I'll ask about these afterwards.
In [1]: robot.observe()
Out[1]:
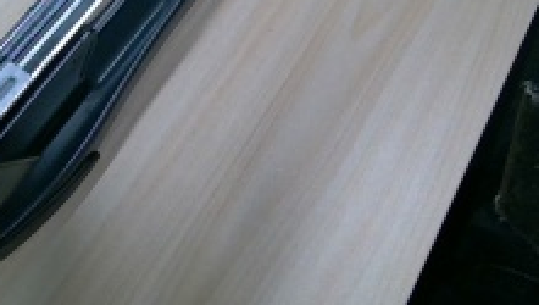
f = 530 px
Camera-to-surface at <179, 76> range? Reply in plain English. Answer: It's about 20.8 centimeters away.
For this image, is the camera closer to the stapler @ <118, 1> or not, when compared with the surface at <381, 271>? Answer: Yep.
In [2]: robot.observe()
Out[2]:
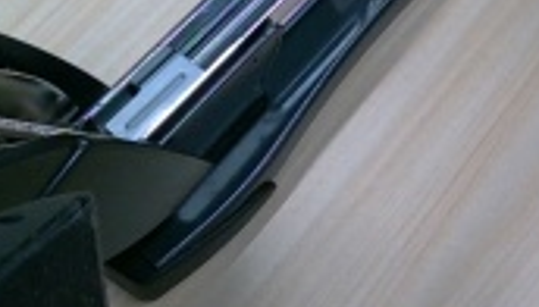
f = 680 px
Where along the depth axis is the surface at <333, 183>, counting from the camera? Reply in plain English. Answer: Maybe 21.5 centimeters.
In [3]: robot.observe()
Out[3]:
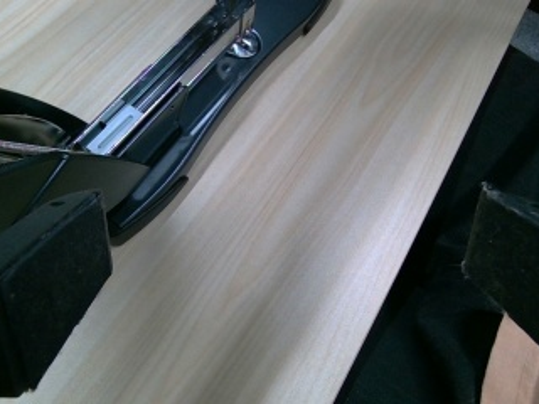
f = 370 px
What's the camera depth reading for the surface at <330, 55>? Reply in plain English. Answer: Roughly 24.5 centimeters from the viewpoint.
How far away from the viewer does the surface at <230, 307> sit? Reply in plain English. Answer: It's about 18.1 centimeters away.
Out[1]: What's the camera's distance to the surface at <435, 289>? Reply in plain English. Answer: Its depth is about 24.6 centimeters.
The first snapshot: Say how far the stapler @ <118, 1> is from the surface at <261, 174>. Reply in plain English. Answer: About 8.3 centimeters apart.
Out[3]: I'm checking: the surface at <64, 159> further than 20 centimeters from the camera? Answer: Nope.
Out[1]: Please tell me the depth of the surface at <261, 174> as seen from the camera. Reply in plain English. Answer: 20.4 centimeters or so.
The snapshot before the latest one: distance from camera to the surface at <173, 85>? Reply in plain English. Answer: Its depth is about 18.4 centimeters.
